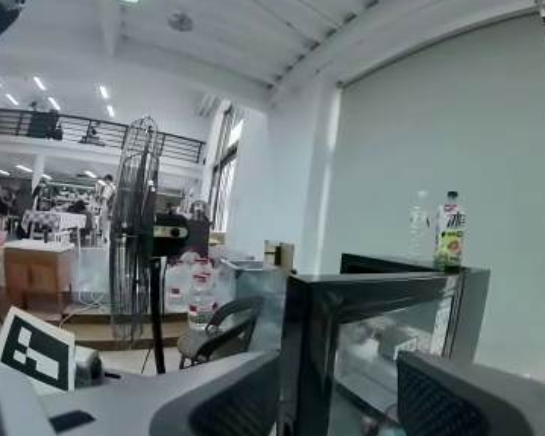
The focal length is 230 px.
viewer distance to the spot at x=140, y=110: 6476 millimeters
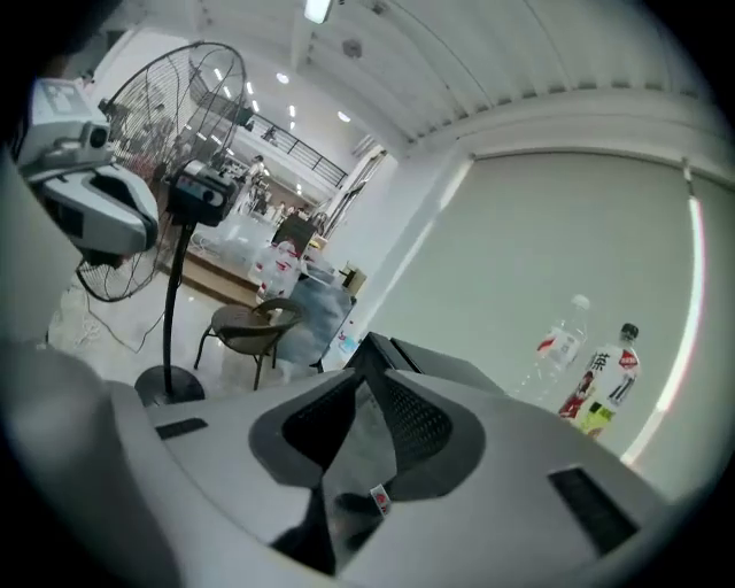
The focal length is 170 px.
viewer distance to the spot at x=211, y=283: 1476 millimeters
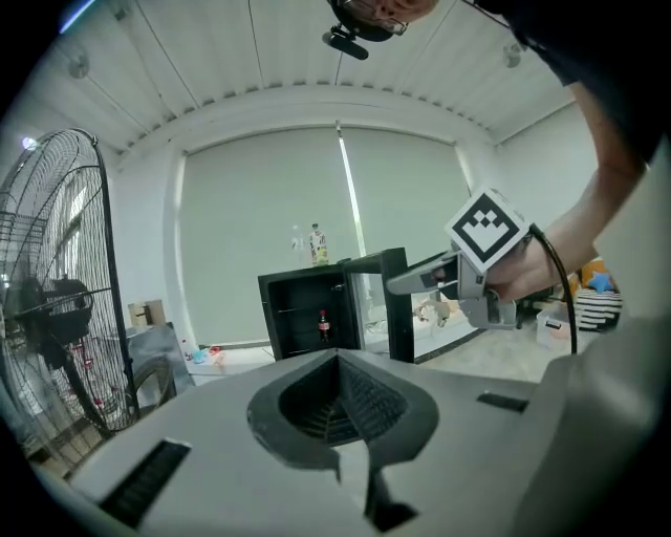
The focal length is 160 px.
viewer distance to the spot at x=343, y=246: 1407 millimeters
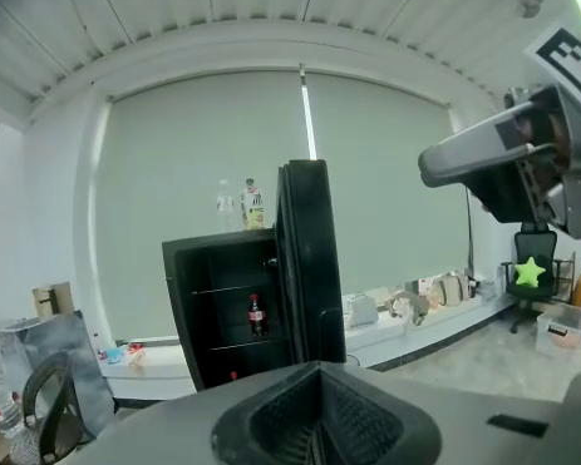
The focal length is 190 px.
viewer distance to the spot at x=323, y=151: 1427 millimeters
